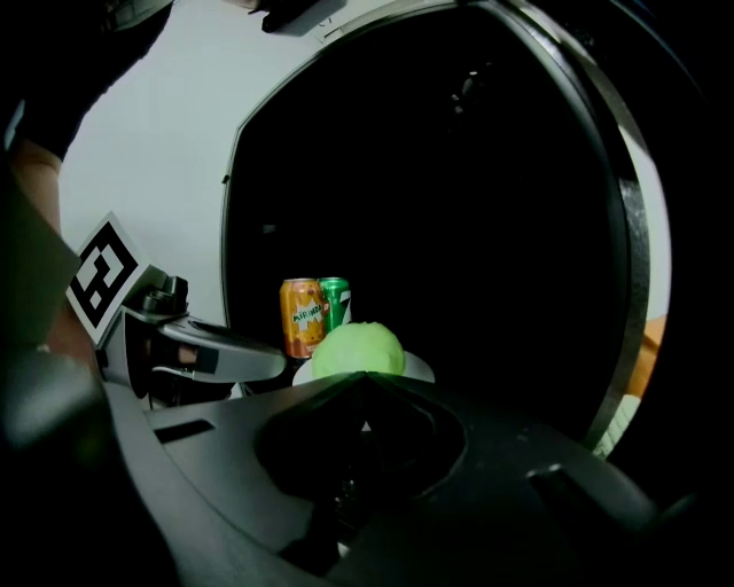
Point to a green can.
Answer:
(333, 304)

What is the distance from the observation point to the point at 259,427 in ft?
0.12

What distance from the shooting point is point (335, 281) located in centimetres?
26.5

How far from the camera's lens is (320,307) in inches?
9.43

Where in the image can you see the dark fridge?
[482, 231]
